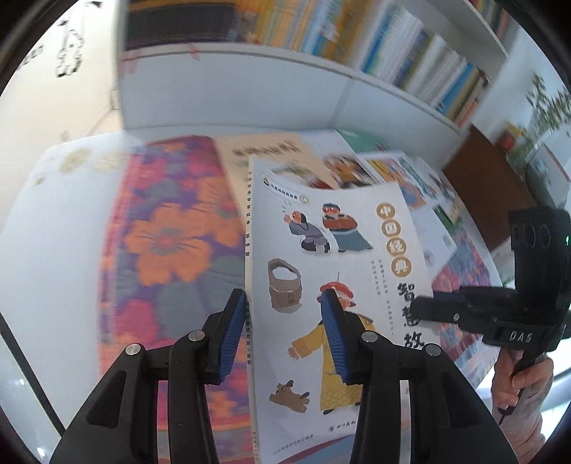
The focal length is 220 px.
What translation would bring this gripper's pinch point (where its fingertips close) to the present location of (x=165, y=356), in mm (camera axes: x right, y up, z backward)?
(-43, -9, 67)

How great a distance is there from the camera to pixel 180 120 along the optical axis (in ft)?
1.26

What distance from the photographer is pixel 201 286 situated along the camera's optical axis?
221 mm

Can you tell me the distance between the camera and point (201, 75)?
31.2cm

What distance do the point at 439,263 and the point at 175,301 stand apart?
0.42m

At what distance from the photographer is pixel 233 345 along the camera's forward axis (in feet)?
0.27

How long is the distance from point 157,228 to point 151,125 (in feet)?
0.98

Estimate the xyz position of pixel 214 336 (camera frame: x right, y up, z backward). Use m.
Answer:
(-0.026, -0.038, -0.076)

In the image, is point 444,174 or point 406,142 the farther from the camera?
point 444,174

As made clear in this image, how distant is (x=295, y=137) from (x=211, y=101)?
0.19 meters

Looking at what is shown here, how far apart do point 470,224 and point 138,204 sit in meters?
0.82

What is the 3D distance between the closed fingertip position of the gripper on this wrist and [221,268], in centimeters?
12.9

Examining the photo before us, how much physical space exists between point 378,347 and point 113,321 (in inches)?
9.56

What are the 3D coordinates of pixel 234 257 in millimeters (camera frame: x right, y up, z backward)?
(-57, -22, -252)

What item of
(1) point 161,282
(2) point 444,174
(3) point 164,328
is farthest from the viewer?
(2) point 444,174

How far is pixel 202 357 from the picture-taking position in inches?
2.64

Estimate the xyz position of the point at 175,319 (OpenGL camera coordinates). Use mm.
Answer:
(-110, -83, -194)

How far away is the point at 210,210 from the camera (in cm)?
27.9

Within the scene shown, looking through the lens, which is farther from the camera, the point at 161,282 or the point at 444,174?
the point at 444,174

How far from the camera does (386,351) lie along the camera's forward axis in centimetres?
6.5

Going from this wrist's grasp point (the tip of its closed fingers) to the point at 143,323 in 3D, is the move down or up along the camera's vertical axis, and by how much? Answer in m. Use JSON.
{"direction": "down", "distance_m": 0.053}

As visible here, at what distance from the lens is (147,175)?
0.929ft

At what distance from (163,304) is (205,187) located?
17.3 centimetres

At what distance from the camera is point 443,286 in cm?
31.6

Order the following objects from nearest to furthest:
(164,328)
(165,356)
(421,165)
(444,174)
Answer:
(165,356)
(164,328)
(421,165)
(444,174)

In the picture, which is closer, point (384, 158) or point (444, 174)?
point (384, 158)

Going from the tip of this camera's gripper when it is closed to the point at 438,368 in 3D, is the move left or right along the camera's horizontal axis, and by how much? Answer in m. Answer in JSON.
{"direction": "right", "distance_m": 0.054}
